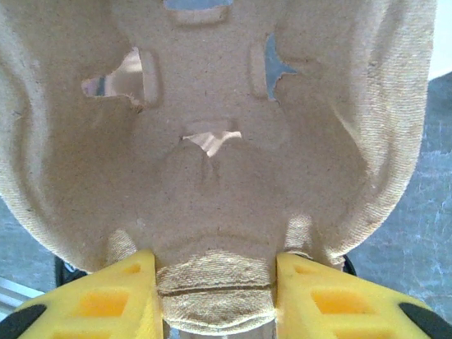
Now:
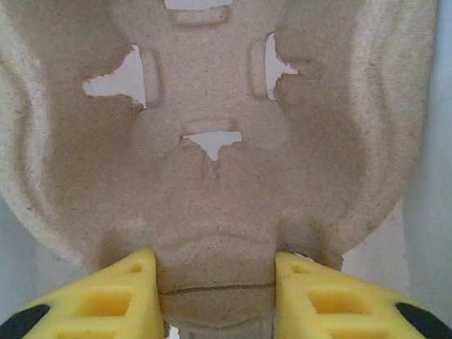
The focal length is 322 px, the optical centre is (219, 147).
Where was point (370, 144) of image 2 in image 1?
moved
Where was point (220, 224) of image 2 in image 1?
moved
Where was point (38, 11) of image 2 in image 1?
moved
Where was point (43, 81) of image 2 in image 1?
moved
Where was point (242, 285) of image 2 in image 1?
moved
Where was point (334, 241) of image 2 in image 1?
moved
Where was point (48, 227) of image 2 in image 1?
moved
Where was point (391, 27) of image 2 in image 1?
moved
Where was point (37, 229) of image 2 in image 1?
moved
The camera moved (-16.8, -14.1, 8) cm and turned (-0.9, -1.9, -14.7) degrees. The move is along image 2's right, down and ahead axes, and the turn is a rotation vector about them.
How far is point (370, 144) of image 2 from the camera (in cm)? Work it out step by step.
Same point in image 1: it moved, so can't triangulate
Depth ≈ 7.9 cm
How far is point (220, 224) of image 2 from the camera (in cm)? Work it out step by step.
Same point in image 1: it moved, so can't triangulate
Depth ≈ 8.6 cm
